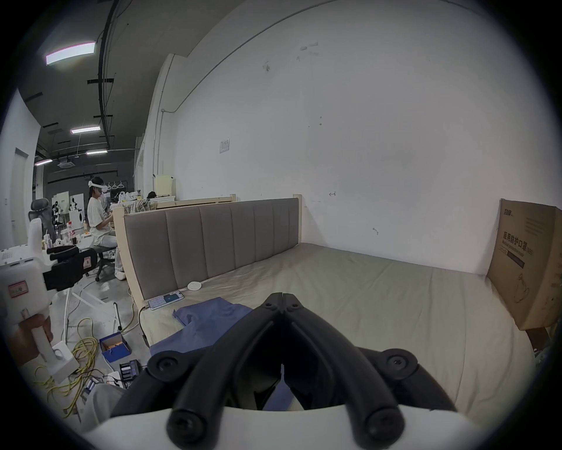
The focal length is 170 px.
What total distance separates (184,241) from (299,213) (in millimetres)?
892

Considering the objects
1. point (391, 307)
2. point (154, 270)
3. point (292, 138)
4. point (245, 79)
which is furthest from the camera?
point (245, 79)

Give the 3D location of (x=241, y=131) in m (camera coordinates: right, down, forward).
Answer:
(-0.447, -1.063, 1.657)

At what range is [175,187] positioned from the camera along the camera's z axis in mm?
3296

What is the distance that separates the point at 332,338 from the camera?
6.0 centimetres

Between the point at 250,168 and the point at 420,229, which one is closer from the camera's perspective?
the point at 420,229

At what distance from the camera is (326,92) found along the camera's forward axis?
100.1cm

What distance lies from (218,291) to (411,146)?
1.318 metres

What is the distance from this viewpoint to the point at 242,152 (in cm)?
168.5

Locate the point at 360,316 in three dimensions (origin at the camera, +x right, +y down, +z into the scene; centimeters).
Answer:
(27.1, 30.9, 47.2)

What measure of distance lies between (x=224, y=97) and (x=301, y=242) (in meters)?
2.172

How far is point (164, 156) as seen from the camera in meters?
3.331

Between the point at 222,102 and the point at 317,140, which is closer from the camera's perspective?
the point at 317,140

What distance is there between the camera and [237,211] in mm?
834

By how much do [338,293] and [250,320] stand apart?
64.3 cm

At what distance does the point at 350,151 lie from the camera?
1012 mm

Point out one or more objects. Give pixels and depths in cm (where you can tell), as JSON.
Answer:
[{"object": "shirt", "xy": [210, 316], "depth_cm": 46.4}, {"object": "floor", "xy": [130, 339]}, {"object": "cardboard box", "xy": [528, 265]}]

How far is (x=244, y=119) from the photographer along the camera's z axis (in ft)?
5.222
